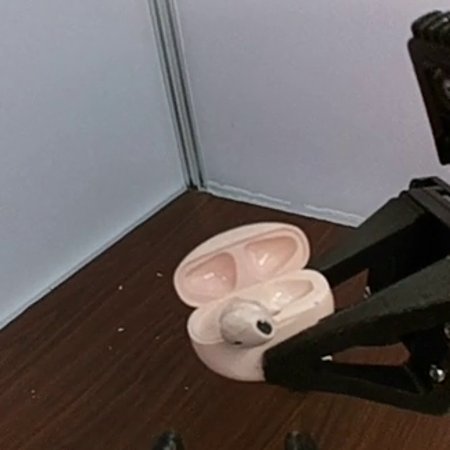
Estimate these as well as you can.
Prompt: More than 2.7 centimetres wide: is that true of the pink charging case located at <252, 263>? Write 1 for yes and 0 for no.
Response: 1

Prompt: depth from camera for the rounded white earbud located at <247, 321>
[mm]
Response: 140 millimetres

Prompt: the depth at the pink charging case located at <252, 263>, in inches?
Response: 6.3 inches

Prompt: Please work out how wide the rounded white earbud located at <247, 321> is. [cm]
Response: 1.7 centimetres

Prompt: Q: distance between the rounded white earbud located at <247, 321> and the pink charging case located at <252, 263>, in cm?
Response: 2.5 centimetres

